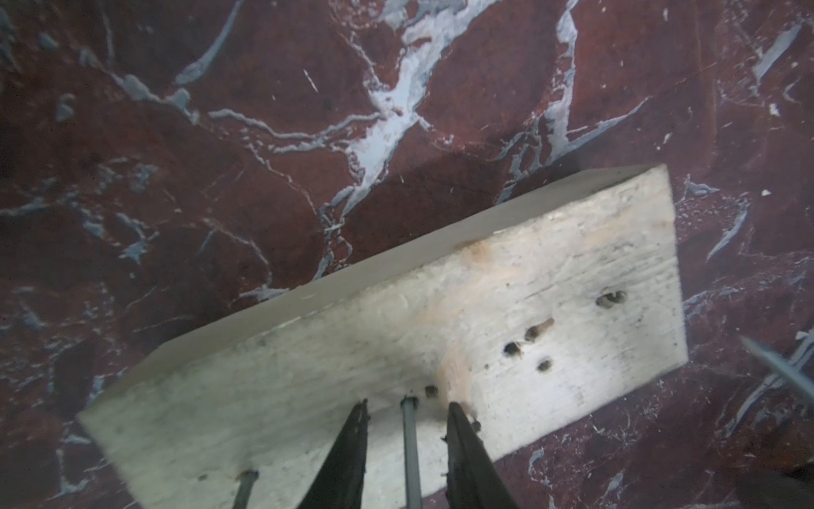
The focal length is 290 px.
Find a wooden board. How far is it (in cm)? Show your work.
Position in the image: (241, 396)
Opposite edges: (128, 488), (676, 262)
Apparent size = √((676 - 128)² + (488 - 262)²) = 593 px
True size ≈ 19.8 cm
Depth = focal length × true size / apparent size = 290 × 19.8 / 593 = 9.7 cm
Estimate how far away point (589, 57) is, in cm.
12.7
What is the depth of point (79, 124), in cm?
10.1
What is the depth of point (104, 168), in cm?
10.5
